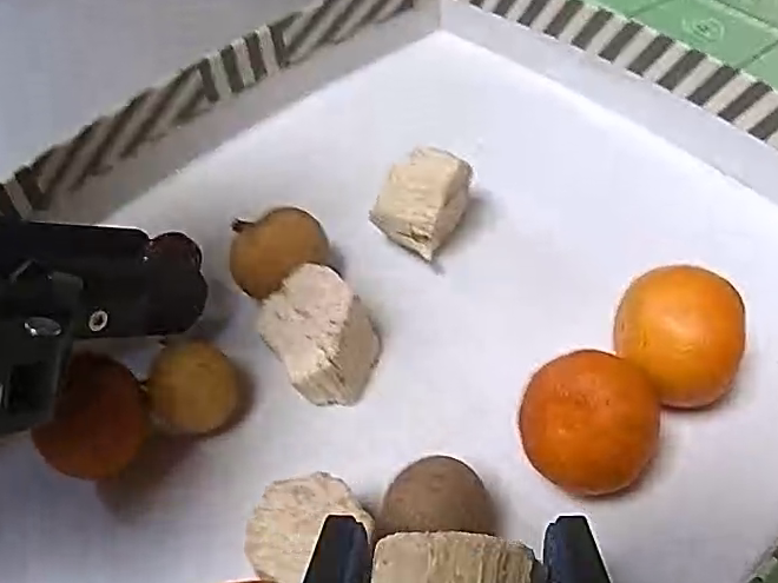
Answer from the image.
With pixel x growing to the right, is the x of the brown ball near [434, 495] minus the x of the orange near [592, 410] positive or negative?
negative

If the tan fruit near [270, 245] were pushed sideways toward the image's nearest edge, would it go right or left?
left

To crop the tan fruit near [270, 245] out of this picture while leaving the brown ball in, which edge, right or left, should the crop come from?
left

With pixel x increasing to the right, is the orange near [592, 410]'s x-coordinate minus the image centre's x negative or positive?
positive

